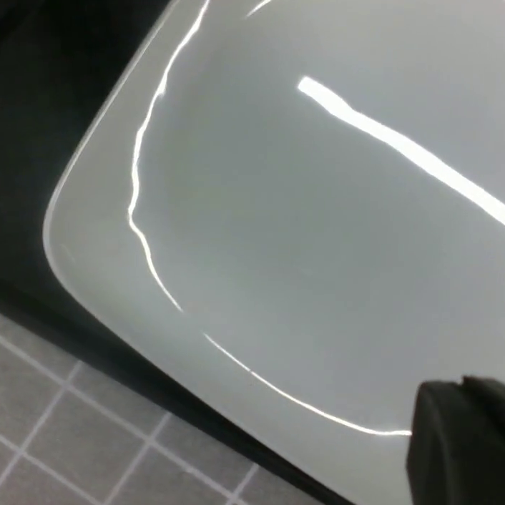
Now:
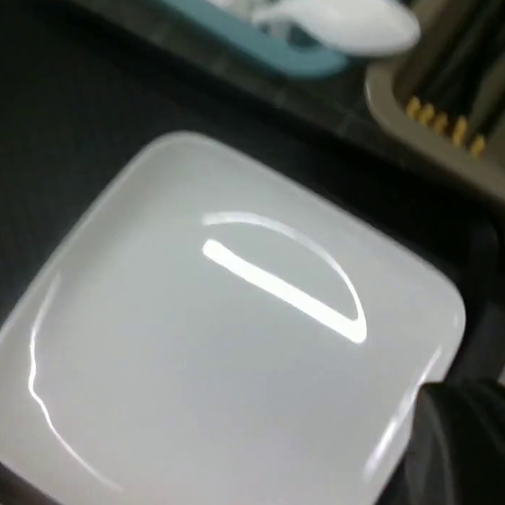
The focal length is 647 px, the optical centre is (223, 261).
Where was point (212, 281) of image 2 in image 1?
[376, 80]
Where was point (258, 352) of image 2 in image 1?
[437, 185]
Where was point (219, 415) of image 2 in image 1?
[376, 268]
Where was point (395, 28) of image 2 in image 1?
out of view
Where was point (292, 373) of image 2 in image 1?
[485, 216]
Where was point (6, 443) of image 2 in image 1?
[93, 286]
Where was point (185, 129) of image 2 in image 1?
out of view
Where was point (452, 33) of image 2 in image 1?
out of view
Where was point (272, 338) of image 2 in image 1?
[459, 166]
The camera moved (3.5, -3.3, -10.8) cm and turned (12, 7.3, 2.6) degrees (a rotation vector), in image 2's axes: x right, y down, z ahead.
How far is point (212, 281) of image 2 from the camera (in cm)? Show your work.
In image 1: (376, 80)
Lens distortion: small
Without the rotation = (376, 80) rotated by (-12, -7.3, -2.6) degrees = (282, 218)
Shift in x = 282 - 212 = 70 px
Pixels from centre = 282 - 223 = 59 px
Depth = (focal length · move right - pixels from centre · move ahead) / shift = (647 · 3.5 - 59 · (-10.8)) / 70 = (2264.5 - (-637.2)) / 70 = 2901.7 / 70 = 41.5 cm
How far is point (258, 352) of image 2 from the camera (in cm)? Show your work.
In image 1: (437, 185)
Lens distortion: small
Without the rotation = (437, 185) rotated by (-12, -7.3, -2.6) degrees = (347, 314)
Shift in x = 347 - 258 = 89 px
Pixels from centre = 347 - 223 = 124 px
Depth = (focal length · move right - pixels from centre · move ahead) / shift = (647 · 3.5 - 124 · (-10.8)) / 89 = (2264.5 - (-1339.2)) / 89 = 3603.7 / 89 = 40.5 cm
